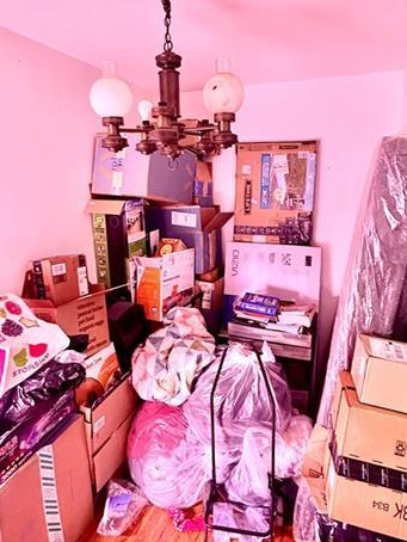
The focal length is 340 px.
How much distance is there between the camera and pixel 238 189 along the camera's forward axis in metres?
2.42

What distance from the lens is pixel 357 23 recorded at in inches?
55.3

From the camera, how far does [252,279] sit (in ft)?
8.15

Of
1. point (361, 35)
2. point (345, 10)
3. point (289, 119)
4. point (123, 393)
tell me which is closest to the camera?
point (345, 10)

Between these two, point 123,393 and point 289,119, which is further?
point 289,119

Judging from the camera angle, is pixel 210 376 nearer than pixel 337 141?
Yes

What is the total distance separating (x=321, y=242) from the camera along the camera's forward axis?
7.96ft

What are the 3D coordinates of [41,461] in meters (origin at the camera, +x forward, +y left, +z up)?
(1.50, 0.65, -0.75)

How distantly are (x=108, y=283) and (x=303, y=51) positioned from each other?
1.84 m

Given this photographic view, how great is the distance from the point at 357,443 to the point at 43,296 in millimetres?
1552

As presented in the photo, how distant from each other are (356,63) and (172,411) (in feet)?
7.52

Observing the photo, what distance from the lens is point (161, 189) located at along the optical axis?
2.20 metres

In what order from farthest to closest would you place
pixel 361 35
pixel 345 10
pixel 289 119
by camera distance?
pixel 289 119, pixel 361 35, pixel 345 10

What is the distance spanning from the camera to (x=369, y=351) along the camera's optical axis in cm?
115

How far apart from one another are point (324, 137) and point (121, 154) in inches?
55.2

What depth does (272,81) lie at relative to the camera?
2.27 metres

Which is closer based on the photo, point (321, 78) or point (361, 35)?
point (361, 35)

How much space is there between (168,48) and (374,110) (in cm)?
161

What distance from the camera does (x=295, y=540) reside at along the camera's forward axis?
5.61 ft

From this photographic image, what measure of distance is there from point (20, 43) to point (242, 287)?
6.48ft

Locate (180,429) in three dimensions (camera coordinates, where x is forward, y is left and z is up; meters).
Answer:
(1.86, 0.11, -0.78)

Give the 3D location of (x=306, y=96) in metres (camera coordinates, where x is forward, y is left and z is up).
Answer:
(2.23, -0.73, 1.26)

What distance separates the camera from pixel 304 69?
6.60 feet
